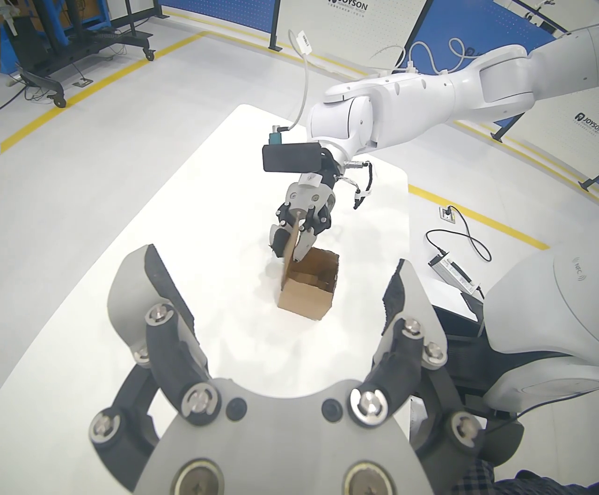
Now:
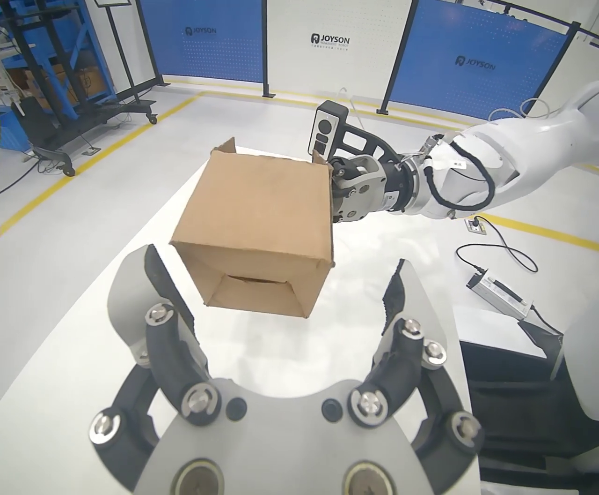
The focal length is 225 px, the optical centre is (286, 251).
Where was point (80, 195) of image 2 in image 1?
[73, 129]
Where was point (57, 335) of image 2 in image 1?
[117, 248]
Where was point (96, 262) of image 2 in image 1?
[94, 200]
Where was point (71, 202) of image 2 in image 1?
[64, 136]
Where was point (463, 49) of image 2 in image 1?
[475, 42]
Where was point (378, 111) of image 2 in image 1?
hidden
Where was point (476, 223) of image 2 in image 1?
[449, 212]
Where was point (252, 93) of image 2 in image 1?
[258, 43]
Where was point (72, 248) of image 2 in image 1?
[68, 183]
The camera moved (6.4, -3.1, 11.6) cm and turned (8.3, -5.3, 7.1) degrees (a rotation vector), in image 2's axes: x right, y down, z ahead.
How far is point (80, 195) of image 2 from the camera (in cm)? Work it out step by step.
Same point in image 1: (73, 129)
Lens distortion: too large to triangulate
Estimated depth ≈ 141.9 cm
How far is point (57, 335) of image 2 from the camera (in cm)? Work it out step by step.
Same point in image 1: (117, 248)
Lens distortion: too large to triangulate
Estimated depth ≈ 29.1 cm
